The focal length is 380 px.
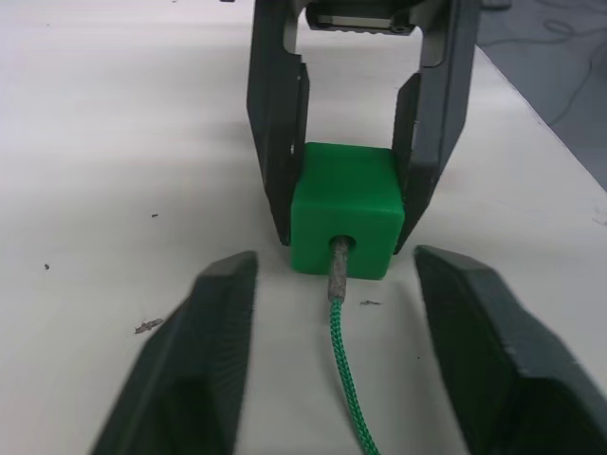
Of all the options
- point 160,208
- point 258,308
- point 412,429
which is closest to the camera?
point 412,429

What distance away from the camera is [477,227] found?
0.423 feet

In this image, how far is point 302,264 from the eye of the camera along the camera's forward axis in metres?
0.110

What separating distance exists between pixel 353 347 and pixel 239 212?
6.0 centimetres

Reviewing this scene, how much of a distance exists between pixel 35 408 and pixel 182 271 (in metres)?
0.047

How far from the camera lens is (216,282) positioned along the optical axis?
7.6cm

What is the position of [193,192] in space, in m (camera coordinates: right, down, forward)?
(-0.040, -0.012, 0.137)

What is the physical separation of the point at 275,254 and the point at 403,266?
4.0cm

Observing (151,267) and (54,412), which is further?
(151,267)

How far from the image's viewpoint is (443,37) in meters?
0.093

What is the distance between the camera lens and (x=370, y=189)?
9.9 centimetres

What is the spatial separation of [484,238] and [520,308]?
65mm

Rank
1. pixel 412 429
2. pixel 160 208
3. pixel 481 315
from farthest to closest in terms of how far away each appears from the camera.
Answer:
pixel 160 208 > pixel 412 429 > pixel 481 315

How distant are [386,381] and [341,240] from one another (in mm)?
37

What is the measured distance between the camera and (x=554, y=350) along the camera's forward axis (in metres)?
0.059

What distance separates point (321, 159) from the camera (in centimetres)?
10.7

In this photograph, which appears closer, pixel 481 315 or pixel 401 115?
pixel 481 315

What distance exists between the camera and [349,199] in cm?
9.6

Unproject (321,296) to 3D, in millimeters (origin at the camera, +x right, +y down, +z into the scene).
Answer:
(5, 20, 108)

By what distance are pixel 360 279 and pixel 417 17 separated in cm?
7.7

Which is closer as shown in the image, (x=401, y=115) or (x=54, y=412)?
(x=54, y=412)

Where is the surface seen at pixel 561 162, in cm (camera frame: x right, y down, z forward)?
(11.0, -2.7, 15.8)

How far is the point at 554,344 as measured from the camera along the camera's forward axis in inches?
2.36
